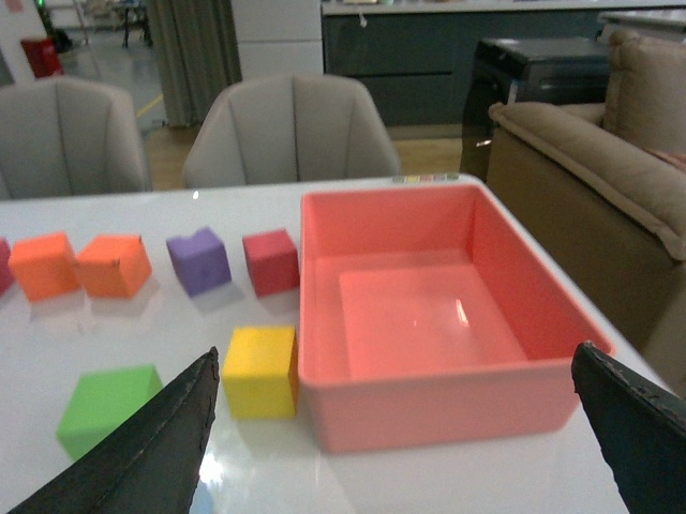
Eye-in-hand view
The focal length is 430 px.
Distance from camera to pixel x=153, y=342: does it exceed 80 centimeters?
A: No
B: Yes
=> A: No
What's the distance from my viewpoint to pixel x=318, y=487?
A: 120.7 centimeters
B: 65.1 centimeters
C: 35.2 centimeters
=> C: 35.2 centimeters
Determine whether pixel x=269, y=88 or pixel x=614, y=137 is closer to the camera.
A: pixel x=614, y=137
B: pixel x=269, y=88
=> B: pixel x=269, y=88
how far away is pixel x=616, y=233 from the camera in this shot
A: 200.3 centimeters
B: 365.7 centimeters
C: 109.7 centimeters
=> C: 109.7 centimeters
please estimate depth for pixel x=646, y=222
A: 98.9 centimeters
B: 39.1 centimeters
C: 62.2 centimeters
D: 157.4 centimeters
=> A: 98.9 centimeters
